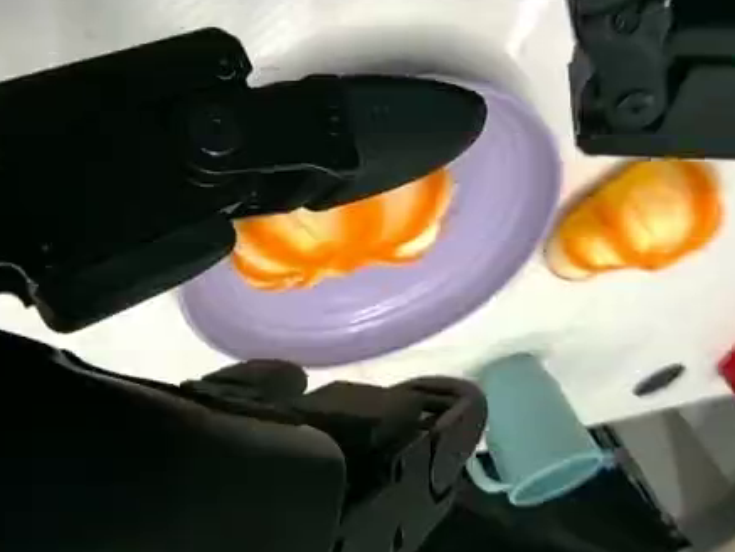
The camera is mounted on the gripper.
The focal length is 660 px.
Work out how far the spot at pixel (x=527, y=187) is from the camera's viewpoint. 34.2 cm
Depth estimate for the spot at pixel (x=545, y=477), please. 49.1 cm
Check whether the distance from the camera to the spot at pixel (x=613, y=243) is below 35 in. Yes
